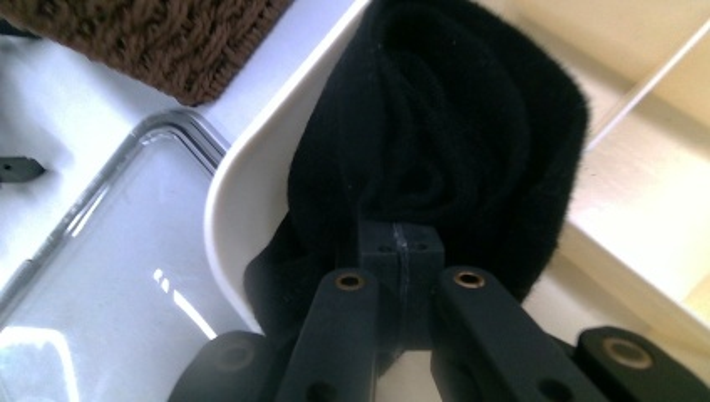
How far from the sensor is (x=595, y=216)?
129mm

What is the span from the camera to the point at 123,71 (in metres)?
0.14

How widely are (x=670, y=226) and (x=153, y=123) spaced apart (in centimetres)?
23.2

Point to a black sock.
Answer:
(452, 143)

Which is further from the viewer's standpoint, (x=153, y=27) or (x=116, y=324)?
(x=116, y=324)

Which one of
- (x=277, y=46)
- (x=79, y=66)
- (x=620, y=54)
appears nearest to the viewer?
(x=620, y=54)

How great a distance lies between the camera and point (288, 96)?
0.282ft

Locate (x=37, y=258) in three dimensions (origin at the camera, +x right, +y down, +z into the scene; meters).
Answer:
(-0.183, 0.034, 0.209)

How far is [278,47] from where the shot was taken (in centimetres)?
17.8

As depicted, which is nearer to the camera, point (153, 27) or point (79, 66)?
point (153, 27)

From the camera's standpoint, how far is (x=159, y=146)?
0.19 meters

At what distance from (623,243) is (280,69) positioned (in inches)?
6.30

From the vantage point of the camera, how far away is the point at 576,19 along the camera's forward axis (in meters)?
0.12

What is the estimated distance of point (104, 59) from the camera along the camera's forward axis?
5.28 inches

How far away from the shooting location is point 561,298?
0.13 metres

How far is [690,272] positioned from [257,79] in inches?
7.47

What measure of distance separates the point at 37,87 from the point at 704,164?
34.1 centimetres

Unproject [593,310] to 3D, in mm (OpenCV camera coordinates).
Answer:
(83, 39, 126)
